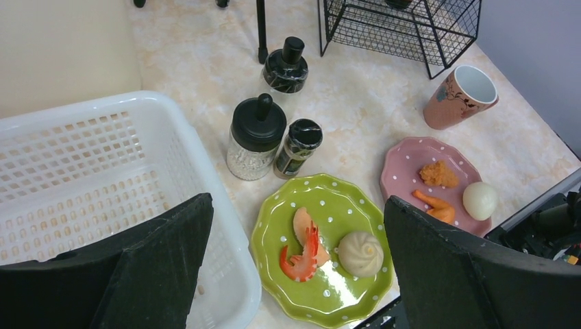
Input: left or right: which way does the white basket located at (105, 162) go to reach the green plate located at (336, 299)?
Output: right
Input: Taking the mug as the reference point, is the white basket located at (105, 162) to the right or to the left in the picture?
Output: left
Input: With fingers that open to 4cm, is the mug too wide for the gripper to close around it? Answer yes or no.
Output: yes
